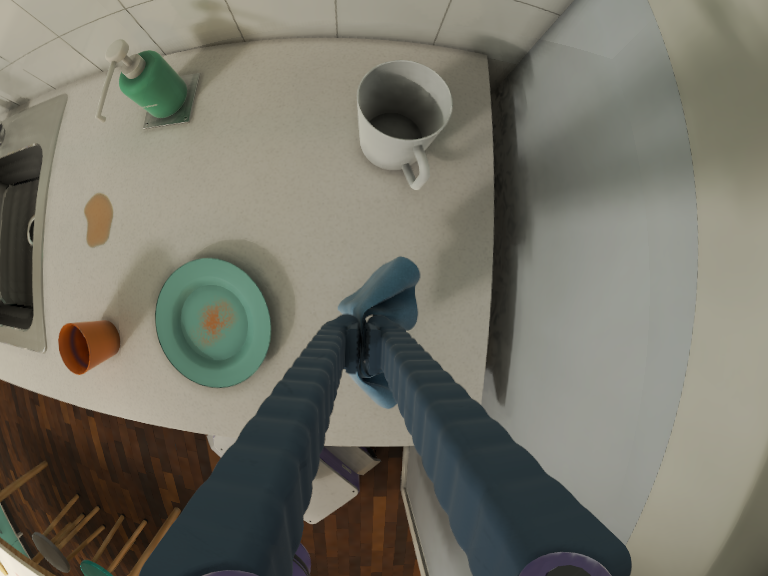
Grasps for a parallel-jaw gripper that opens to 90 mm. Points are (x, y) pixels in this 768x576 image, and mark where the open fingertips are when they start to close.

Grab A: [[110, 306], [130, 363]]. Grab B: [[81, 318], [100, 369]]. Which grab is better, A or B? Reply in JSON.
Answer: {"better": "B", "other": "misses"}

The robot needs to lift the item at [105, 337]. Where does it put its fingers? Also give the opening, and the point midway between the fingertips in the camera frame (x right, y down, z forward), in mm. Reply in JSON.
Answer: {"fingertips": [[88, 311], [108, 366]], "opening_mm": 85, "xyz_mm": [-414, 74, 363]}

